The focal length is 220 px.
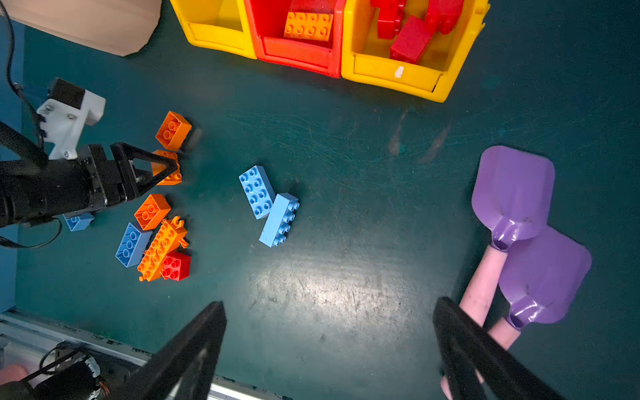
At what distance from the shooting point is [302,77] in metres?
0.314

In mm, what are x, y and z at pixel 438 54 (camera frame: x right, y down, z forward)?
(138, -145, 265)

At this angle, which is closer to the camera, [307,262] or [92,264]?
[307,262]

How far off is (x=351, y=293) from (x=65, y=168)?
1.117 feet

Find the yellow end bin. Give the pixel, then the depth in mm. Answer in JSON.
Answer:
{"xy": [374, 69], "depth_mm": 249}

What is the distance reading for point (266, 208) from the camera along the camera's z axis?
1.000 ft

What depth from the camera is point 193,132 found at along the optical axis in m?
0.366

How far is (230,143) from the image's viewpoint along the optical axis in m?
0.346

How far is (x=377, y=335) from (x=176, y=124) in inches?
15.95

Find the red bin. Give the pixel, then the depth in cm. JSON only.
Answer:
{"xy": [297, 55], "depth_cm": 27.6}

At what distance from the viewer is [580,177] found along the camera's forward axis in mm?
230

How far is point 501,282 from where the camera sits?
22.9 cm

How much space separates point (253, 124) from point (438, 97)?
0.245 m

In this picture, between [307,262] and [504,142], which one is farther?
[307,262]

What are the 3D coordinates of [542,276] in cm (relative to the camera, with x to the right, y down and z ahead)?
(21.7, 8.3, 21.9)

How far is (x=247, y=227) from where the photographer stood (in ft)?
1.105

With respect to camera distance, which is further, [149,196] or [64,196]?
[149,196]

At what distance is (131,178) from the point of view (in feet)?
0.850

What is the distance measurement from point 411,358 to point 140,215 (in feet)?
1.475
